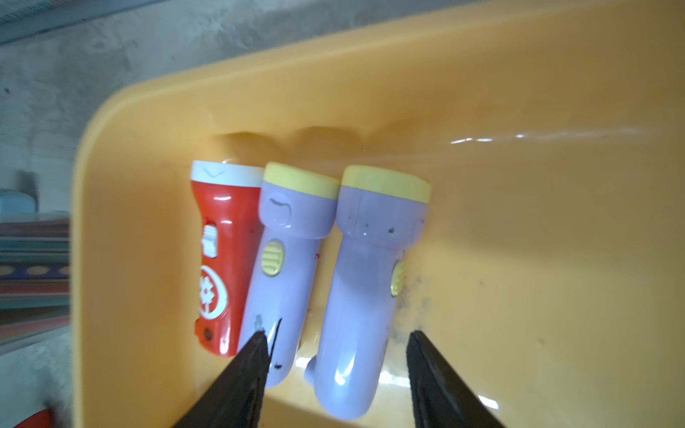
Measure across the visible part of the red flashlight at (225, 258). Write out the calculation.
True span ≈ 11.2 cm
Opposite edges: (224, 355), (227, 163)
Span in pixels = √((227 − 224)² + (355 − 163)²) = 192 px
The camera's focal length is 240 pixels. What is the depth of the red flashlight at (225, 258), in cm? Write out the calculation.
Depth = focal length × true span / span in pixels = 240 × 11.2 / 192 = 14.0 cm
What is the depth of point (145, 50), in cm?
21.6
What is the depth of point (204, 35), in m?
0.196
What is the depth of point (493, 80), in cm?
9.6
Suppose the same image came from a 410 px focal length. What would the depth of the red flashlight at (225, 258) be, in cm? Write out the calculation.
Depth = focal length × true span / span in pixels = 410 × 11.2 / 192 = 23.9 cm
